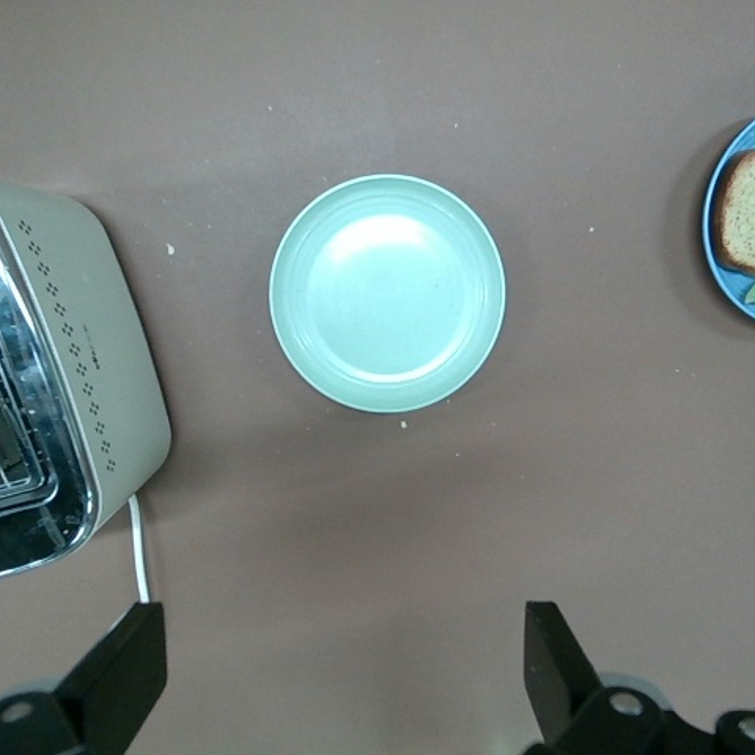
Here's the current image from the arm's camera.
Q: how much to nudge the hand left or right for the toaster near (8, 321)
In centimetres, please. Round it.
A: The sideways correction needed to align the end effector with the toaster near (8, 321) is 21 centimeters to the left.
Q: how much to nudge the hand left or right for the blue plate near (386, 283)
In centimetres, please. Round it.
A: The sideways correction needed to align the end effector with the blue plate near (386, 283) is 1 centimeter to the right.
Q: if the hand moves 40 centimeters straight ahead, does it still fall short of the toaster near (8, 321)
Yes or no?
A: No.
Q: How far ahead along the tool axis is the blue plate near (386, 283) from the TCP? In centimetres, please. Round it.
A: The remaining forward travel before the fingers are even with the blue plate near (386, 283) is 38 centimeters.
